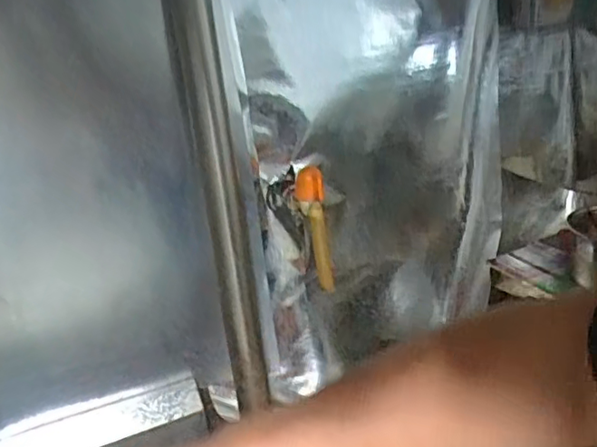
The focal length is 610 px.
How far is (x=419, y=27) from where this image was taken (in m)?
1.157

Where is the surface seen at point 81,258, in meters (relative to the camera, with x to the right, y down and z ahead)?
(-0.300, 0.048, 0.851)

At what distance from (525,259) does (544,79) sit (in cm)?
40.3

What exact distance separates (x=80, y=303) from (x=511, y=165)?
0.774 m

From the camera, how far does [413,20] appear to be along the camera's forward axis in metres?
1.112

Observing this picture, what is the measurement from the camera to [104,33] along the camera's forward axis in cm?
88.6

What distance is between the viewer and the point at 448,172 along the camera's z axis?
3.678ft

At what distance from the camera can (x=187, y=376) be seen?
94.9 centimetres

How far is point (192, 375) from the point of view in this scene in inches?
37.54

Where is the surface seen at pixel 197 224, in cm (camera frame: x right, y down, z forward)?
(-14.8, 0.2, 88.9)

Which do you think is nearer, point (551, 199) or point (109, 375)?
point (109, 375)

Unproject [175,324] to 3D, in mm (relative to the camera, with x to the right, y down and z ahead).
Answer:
(-189, 155, 935)

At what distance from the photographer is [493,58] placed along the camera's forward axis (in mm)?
1050

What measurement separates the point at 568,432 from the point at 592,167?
37.11 inches

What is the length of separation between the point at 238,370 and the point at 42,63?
0.485 meters

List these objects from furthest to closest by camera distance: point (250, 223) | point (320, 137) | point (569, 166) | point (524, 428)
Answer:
point (569, 166) > point (320, 137) > point (250, 223) > point (524, 428)

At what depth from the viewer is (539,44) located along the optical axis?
1.120 m

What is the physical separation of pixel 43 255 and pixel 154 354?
0.226 m

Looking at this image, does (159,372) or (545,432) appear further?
(159,372)

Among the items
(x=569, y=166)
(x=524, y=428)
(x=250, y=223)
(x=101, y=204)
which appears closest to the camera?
(x=524, y=428)

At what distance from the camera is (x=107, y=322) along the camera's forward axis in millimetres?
895

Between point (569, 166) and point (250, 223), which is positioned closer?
point (250, 223)

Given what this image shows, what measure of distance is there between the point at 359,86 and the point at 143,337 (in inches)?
20.16
